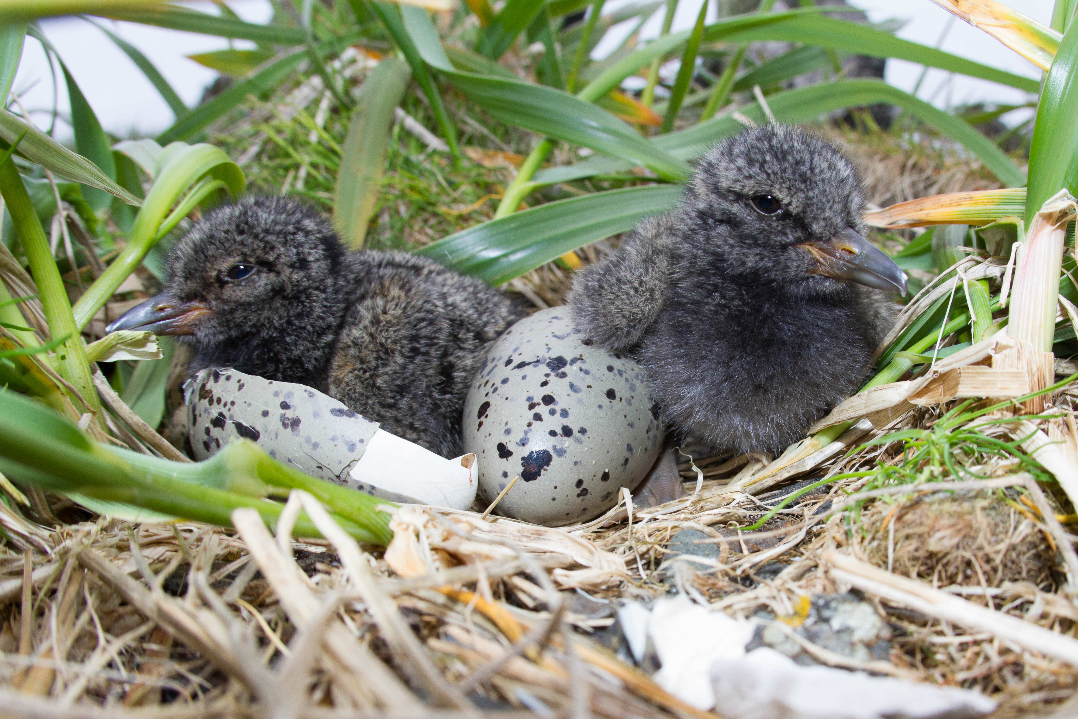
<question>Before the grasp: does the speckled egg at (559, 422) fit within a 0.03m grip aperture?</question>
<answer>No.</answer>
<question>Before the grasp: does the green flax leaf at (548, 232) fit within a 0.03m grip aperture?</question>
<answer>Yes.</answer>
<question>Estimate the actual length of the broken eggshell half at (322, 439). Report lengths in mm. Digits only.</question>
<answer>57</answer>
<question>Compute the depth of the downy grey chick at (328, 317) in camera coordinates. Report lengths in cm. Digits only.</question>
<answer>17.0</answer>
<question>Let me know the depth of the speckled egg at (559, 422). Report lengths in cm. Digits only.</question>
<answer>15.3</answer>
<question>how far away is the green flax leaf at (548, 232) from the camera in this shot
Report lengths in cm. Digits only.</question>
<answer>18.7</answer>
